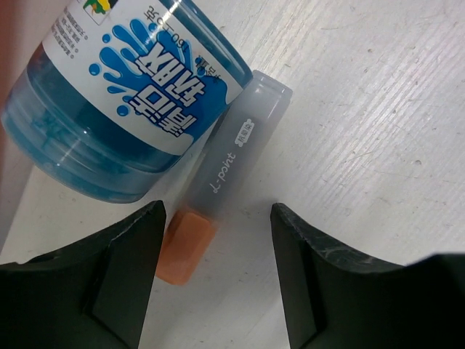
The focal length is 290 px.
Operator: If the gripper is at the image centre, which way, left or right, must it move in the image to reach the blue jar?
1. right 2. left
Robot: 2.
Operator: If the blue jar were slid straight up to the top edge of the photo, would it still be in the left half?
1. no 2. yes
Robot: 2.
